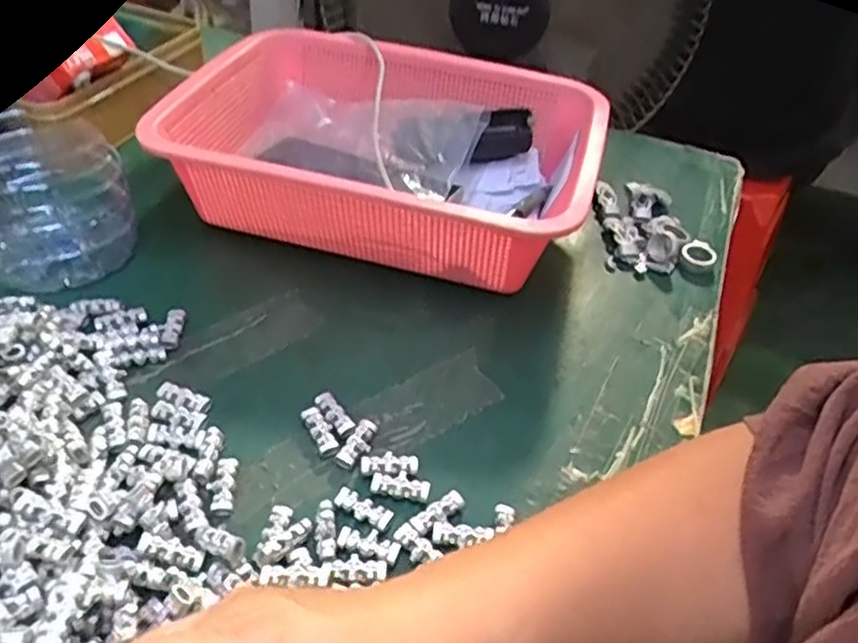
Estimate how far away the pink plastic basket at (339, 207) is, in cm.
52.4
